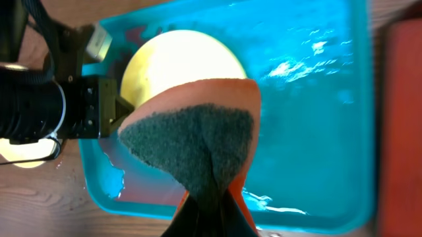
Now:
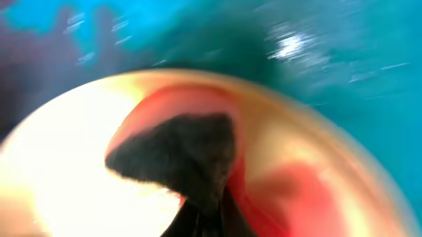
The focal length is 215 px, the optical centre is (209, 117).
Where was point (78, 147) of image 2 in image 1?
[163, 75]
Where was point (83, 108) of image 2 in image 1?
[165, 60]
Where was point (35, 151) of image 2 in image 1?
[149, 80]
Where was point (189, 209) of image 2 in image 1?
on the gripper
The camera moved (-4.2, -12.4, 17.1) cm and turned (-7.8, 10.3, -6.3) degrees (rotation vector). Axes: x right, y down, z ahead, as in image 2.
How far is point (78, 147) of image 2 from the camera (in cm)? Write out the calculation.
In image 1: (163, 75)
Lens distortion: small
Without the rotation = (163, 75) rotated by (7.8, -10.3, 6.3) degrees = (125, 33)
Disparity in y = 33 − 147 = -114 px
Pixels from centre = 33 − 117 = -84 px
Depth = (focal length × move down − pixels from centre × move ahead) ÷ disparity = (215 × (-12.4) − (-84) × 17.1) ÷ (-114) = (-2666 − (-1436.4)) ÷ (-114) = -1229.6 ÷ (-114) = 10.8 cm
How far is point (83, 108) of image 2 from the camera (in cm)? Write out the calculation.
In image 1: (165, 60)
Lens distortion: small
Without the rotation = (165, 60) rotated by (7.8, -10.3, 6.3) degrees = (128, 16)
Disparity in y = 16 − 108 = -92 px
Pixels from centre = 16 − 117 = -101 px
Depth = (focal length × move down − pixels from centre × move ahead) ÷ disparity = (215 × (-12.4) − (-101) × 17.1) ÷ (-92) = (-2666 − (-1727.1)) ÷ (-92) = -938.9 ÷ (-92) = 10.2 cm
